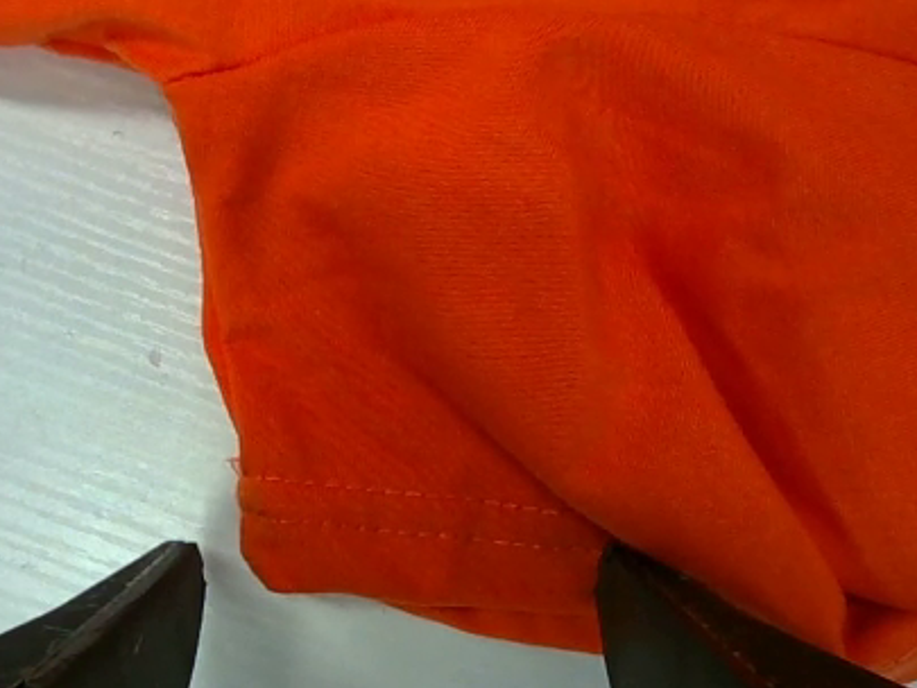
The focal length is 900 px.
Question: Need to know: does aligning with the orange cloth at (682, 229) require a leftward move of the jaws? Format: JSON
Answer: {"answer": false}

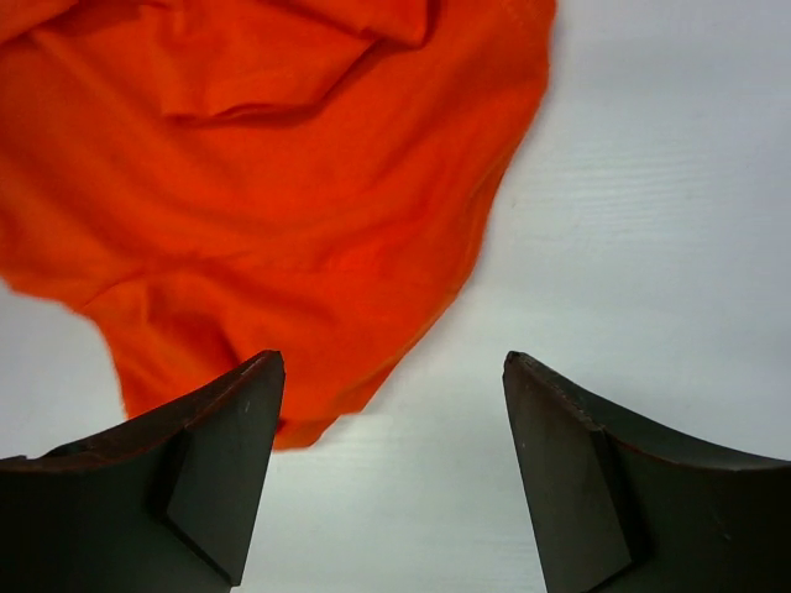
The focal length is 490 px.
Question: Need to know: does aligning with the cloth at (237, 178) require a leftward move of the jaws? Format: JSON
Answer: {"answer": true}

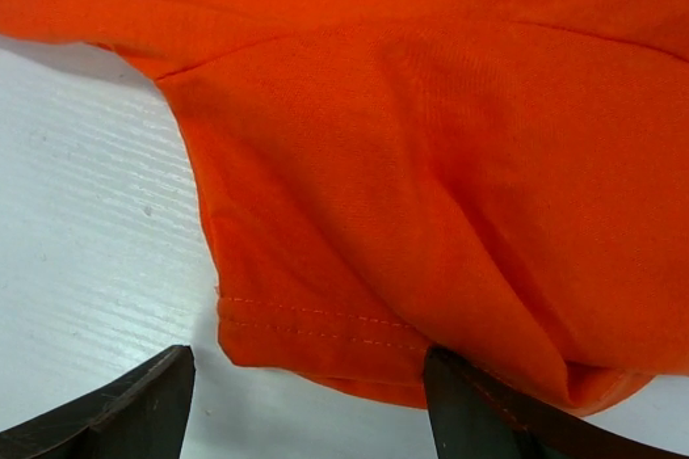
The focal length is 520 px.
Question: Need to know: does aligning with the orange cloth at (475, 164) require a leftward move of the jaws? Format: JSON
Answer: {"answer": false}

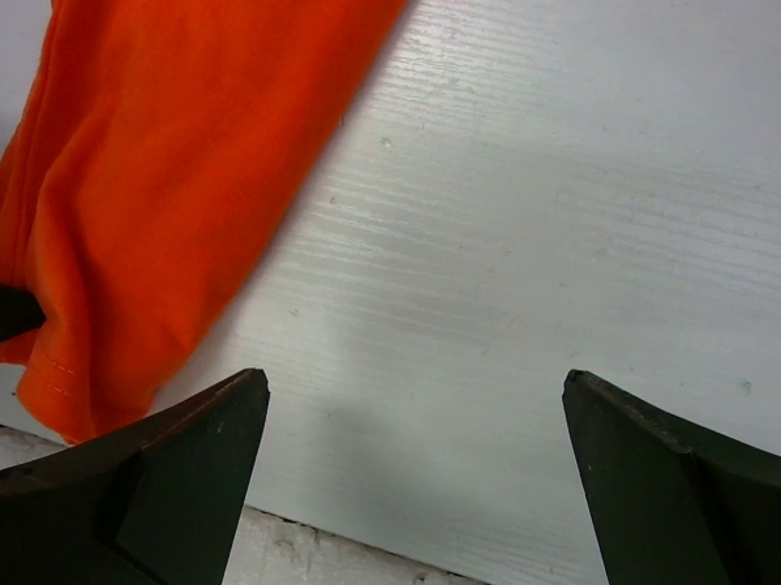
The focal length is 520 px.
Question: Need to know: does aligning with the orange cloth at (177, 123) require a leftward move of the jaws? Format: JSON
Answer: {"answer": true}

